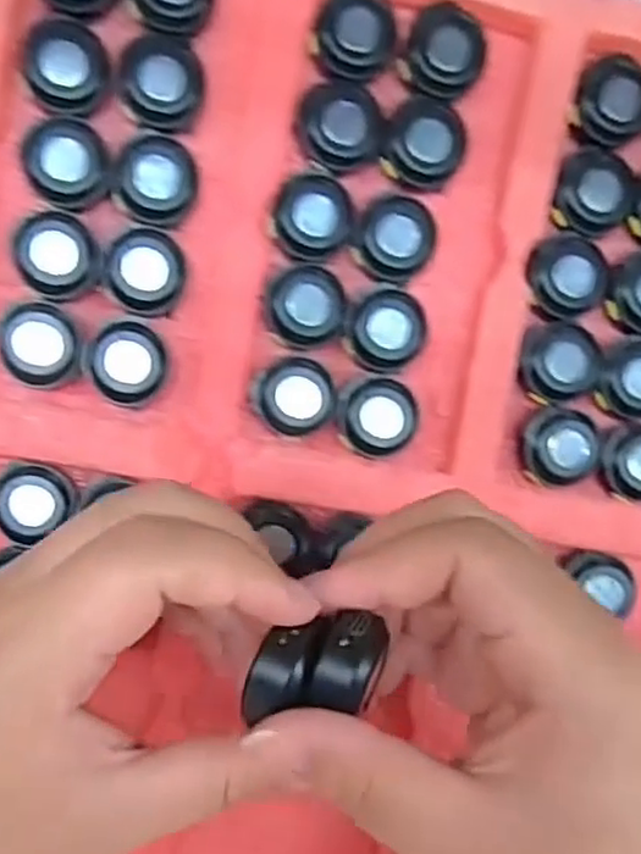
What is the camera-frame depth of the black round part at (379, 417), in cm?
29.2
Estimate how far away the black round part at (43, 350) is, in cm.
28.0
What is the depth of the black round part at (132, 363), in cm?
28.2
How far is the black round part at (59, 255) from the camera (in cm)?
27.6
